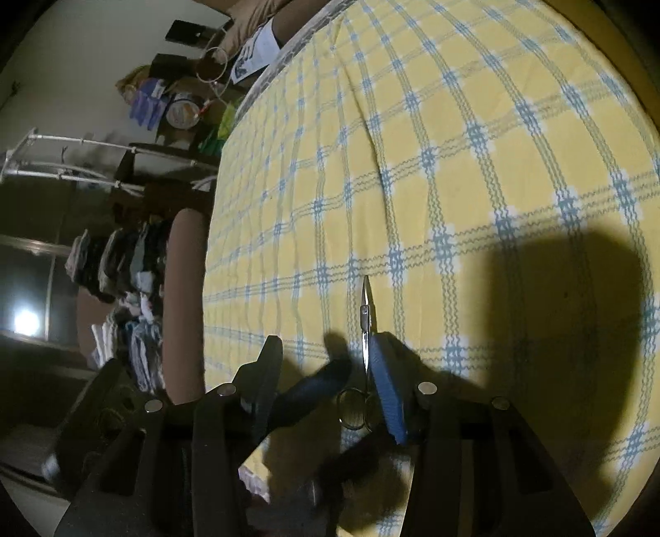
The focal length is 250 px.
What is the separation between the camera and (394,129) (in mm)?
127

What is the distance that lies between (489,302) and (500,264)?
1.5 centimetres

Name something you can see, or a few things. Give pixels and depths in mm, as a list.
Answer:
- yellow checked cloth (454, 165): 98 mm

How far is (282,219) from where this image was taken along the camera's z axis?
0.206 metres

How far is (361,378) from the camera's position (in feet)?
0.413

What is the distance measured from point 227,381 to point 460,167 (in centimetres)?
31.1

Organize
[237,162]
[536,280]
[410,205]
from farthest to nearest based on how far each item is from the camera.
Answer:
[237,162] > [410,205] > [536,280]

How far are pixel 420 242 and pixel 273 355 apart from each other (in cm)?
8.1

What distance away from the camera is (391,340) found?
11.2 cm

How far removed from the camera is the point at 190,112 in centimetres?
115.0

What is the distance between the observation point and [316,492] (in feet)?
0.276

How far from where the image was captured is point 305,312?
0.550 feet

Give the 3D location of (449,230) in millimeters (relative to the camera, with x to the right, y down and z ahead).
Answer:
(54, -19, 99)

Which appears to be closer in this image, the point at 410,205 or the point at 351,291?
the point at 410,205

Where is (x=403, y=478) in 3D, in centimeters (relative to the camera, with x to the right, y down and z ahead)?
(3.9, 10.1, 9.1)

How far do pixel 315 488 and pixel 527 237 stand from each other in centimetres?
13.9

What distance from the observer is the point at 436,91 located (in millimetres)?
105

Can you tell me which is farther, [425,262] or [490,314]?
[425,262]
